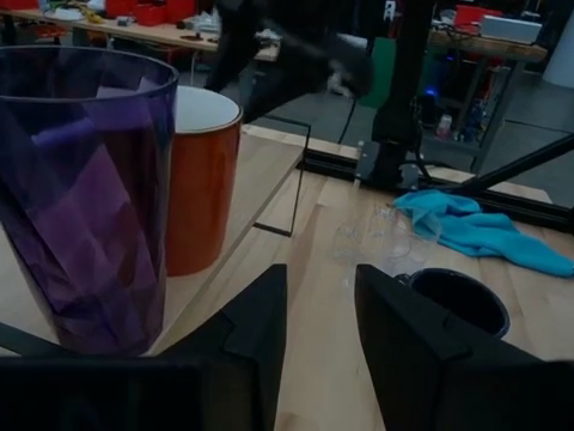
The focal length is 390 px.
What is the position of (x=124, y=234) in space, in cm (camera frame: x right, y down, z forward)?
(-7.7, 0.9, 18.5)

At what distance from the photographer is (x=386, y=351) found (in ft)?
0.263

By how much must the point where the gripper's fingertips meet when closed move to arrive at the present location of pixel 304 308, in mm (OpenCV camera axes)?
(10, 98, 384)

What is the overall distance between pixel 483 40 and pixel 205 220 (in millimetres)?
2558

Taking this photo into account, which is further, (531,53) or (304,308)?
(531,53)

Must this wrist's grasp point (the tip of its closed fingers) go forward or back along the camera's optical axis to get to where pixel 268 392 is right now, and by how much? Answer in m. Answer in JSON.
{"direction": "back", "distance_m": 0.037}

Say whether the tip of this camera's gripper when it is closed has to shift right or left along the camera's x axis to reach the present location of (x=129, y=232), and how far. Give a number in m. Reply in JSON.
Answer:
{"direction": "left", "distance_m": 0.087}

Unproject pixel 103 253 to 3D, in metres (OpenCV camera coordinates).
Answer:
(-0.087, 0.018, 0.184)

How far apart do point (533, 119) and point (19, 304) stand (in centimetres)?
510.7

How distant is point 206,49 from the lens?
227.2 centimetres

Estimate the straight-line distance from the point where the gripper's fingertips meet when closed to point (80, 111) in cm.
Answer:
11.1

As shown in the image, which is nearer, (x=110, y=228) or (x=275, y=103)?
(x=110, y=228)

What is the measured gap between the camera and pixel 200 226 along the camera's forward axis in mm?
283

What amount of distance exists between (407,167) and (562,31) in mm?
5882

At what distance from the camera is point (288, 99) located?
334 mm

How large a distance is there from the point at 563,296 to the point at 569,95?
6.118 metres

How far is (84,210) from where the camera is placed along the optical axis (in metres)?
0.167

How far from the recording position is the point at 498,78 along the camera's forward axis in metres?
3.206

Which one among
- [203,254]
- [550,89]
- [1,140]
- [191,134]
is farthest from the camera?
[550,89]

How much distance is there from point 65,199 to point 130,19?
2817mm

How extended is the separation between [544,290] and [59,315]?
2.124 ft

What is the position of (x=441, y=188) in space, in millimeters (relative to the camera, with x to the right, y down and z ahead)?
(315, -55, 782)

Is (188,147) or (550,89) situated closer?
(188,147)

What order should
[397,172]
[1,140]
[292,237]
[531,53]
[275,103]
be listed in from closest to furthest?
[1,140], [275,103], [292,237], [397,172], [531,53]

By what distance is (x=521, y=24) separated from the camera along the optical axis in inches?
86.80

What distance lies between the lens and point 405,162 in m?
0.782

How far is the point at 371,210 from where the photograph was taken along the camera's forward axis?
0.730 metres
